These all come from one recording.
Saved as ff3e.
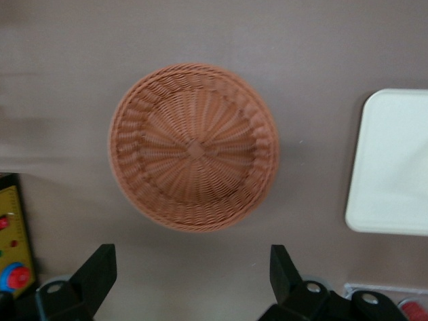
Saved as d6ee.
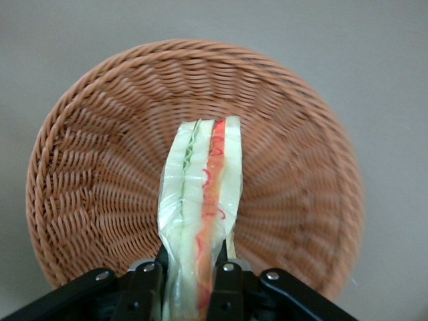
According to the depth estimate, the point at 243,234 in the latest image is 26.7 centimeters from the camera.
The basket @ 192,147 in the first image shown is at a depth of 49.1 centimeters.
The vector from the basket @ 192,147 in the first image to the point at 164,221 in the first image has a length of 14.4 centimeters.
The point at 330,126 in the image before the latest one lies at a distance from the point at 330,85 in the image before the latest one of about 7.1 centimeters.
